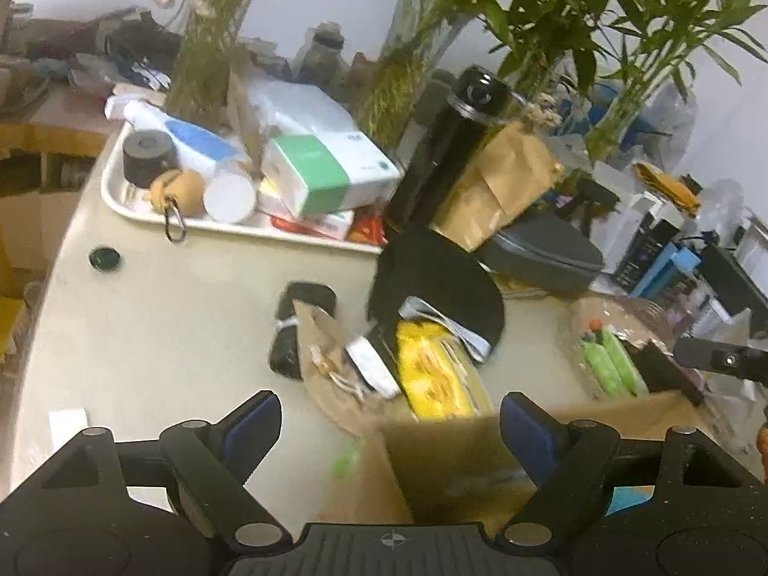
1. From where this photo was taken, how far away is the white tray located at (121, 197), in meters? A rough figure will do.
0.39 meters or so.
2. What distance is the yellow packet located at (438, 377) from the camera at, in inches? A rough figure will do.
The camera is 13 inches from the yellow packet located at (438, 377).
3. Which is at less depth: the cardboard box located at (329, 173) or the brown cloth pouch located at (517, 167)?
the cardboard box
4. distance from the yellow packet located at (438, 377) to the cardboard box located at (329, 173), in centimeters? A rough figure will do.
It's about 24 centimeters.
